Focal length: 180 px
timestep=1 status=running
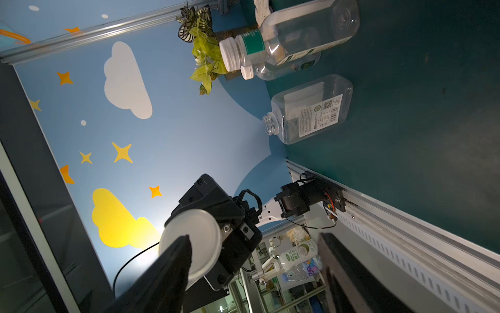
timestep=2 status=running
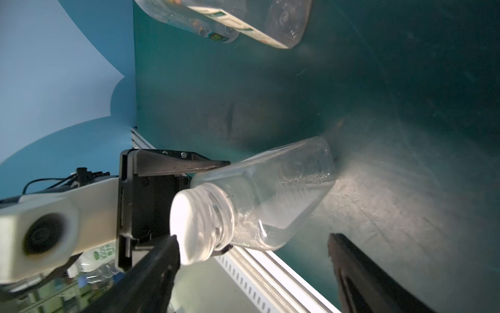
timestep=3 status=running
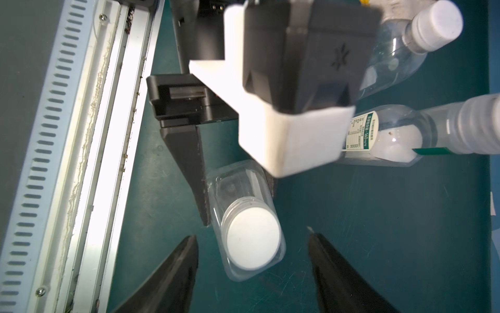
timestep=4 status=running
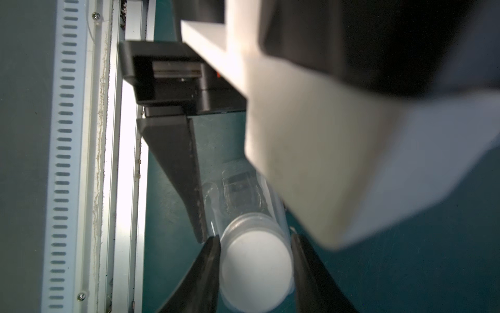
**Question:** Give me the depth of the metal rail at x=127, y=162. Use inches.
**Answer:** 9.7

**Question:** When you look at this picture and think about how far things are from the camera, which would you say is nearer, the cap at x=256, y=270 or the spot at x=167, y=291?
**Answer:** cap at x=256, y=270

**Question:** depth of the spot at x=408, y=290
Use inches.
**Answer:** 10.6

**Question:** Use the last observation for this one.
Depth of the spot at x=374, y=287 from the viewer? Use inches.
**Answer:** 10.4

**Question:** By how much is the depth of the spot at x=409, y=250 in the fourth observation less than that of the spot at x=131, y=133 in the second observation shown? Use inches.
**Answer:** 15.3

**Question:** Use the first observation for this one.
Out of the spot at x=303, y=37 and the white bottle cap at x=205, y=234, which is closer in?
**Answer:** white bottle cap at x=205, y=234

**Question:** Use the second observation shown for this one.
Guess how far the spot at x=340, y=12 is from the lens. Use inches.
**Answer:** 7.1

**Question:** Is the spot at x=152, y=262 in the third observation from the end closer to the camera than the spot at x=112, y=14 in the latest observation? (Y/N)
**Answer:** Y

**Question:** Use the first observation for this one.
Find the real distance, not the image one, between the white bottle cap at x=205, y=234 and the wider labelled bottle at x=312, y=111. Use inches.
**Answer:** 10.1

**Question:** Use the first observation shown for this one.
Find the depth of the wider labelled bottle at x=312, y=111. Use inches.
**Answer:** 12.3

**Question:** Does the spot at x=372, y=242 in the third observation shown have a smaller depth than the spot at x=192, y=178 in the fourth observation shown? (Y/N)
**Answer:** N

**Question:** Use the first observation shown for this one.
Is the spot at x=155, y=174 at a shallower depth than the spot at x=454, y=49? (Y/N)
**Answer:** N

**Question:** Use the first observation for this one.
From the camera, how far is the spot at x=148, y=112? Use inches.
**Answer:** 31.1

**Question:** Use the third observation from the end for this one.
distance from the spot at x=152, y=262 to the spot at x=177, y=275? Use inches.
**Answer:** 24.3

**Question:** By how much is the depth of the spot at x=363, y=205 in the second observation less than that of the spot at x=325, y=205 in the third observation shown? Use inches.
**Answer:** 4.7

